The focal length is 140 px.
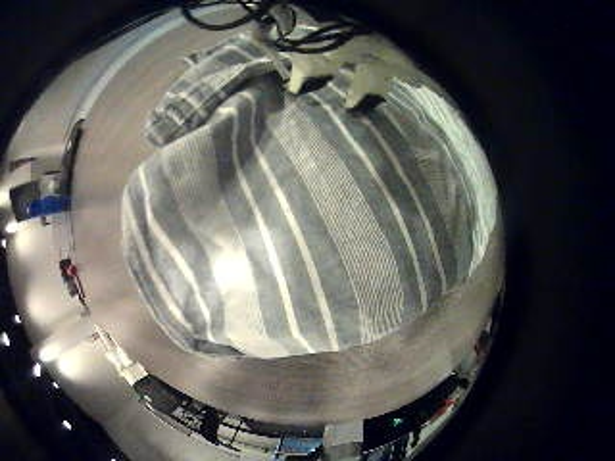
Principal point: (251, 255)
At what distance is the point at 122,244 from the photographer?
0.146 metres

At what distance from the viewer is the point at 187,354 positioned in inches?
6.05

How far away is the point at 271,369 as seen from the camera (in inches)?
4.43

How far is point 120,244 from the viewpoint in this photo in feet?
0.485

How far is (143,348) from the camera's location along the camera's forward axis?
222mm

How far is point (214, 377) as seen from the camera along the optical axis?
151mm

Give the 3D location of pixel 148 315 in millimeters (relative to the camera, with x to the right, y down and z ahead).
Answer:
(-139, 83, 162)

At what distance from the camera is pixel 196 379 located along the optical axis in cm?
17.2

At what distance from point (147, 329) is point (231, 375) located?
0.487 feet

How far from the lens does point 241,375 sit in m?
0.130

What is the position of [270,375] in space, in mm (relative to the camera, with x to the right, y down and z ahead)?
(19, 119, 116)

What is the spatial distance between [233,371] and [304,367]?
0.080 metres

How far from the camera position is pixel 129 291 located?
166mm

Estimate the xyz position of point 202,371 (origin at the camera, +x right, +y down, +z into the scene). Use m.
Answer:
(-0.065, 0.158, 0.156)
